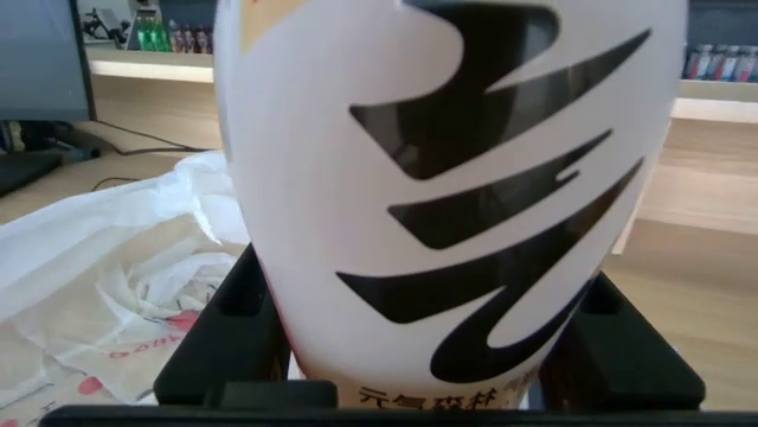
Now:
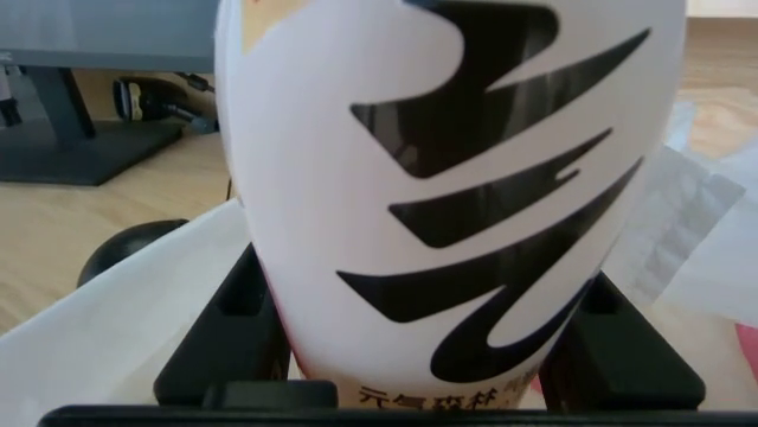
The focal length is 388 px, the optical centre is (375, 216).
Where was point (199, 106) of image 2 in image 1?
[77, 138]
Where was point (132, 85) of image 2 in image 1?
[12, 123]
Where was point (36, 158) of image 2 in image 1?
out of view
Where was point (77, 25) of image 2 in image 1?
out of view
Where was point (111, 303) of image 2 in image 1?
out of view
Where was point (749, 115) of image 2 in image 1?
hidden
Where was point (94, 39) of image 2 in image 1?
out of view
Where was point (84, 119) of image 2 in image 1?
out of view
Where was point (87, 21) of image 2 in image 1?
out of view
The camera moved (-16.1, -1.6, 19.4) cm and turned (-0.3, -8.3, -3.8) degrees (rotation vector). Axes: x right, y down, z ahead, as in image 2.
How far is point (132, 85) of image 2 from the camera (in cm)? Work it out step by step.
Match in image 1: (12, 123)
Lens distortion: small
Corrected for the turn = (12, 123) rotated by (0.3, 8.3, 3.8) degrees = (111, 112)
Disparity in y = 112 − 85 = 27 px
Pixels from centre = 112 − 216 = -104 px
Depth = (focal length × move down − pixels from centre × move ahead) ÷ disparity = (388 × (-1.6) − (-104) × 19.4) ÷ 27 = (-620.8 − (-2017.6)) ÷ 27 = 1396.8 ÷ 27 = 51.7 cm
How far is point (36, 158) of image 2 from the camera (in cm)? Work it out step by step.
Match in image 1: out of view, so can't triangulate
Estimated depth ≈ 41.6 cm
